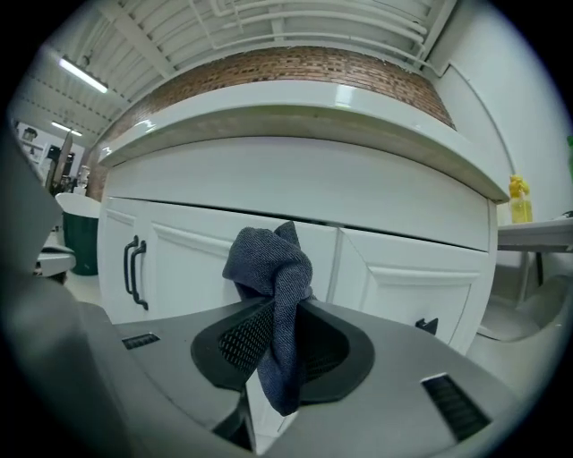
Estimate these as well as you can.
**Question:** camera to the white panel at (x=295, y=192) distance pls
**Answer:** around 0.135 meters

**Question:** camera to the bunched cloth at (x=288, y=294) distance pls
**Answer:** around 0.096 meters

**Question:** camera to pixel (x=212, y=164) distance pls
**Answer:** around 0.151 meters

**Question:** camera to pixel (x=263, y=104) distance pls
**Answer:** around 0.104 meters

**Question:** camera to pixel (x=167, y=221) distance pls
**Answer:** around 0.155 meters

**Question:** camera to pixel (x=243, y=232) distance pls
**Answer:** around 0.109 meters

